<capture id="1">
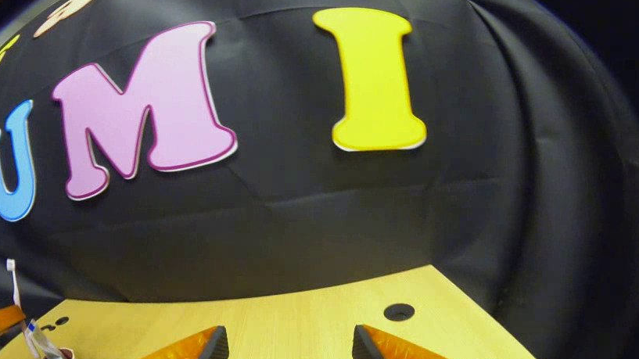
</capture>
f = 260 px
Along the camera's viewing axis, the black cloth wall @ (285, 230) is 42.1 centimeters out.
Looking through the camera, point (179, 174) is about 36.2 centimeters away.
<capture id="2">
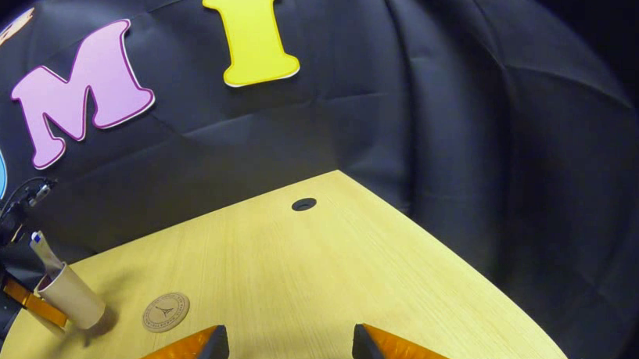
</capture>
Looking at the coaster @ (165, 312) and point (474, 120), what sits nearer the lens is the coaster @ (165, 312).
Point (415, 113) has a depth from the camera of 56.8 centimeters.
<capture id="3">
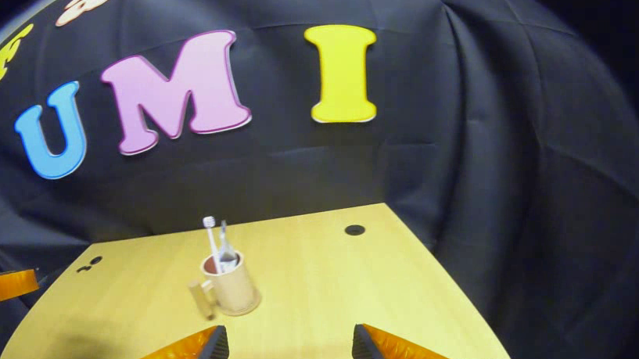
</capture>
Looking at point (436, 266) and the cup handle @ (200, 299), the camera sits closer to the cup handle @ (200, 299).
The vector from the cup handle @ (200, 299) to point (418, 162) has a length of 67.5 centimeters.
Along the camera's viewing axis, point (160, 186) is 61.0 centimeters out.
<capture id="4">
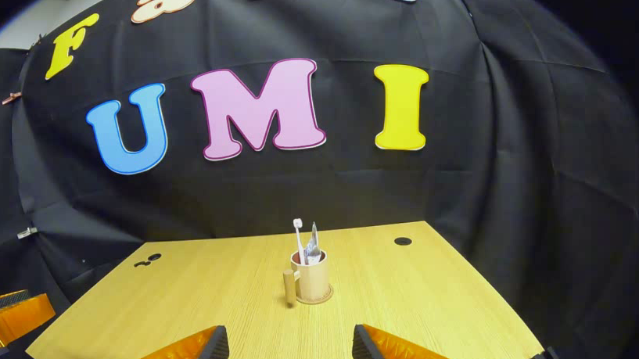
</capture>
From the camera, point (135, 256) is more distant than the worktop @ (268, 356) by 38.9 centimeters.
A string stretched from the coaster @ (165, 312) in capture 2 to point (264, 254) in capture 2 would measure 19.2 centimeters.
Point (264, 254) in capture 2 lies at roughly 37.9 centimeters from the camera.
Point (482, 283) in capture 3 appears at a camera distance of 57.2 centimeters.
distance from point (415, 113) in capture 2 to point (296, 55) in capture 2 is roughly 31.0 centimeters
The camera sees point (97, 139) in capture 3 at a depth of 48.5 centimeters.
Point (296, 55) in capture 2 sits 49.6 centimeters from the camera.
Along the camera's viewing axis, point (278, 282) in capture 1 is 45.3 centimeters out.
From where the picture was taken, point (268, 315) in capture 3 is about 36.6 centimeters away.
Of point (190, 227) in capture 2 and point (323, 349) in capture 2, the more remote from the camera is point (190, 227) in capture 2.
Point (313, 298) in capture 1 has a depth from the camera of 44.2 centimeters.
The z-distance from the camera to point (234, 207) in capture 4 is 78.5 centimeters.
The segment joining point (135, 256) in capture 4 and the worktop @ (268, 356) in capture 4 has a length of 71.0 centimeters.
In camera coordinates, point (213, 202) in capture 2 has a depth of 58.3 centimeters.
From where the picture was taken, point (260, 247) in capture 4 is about 75.3 centimeters away.
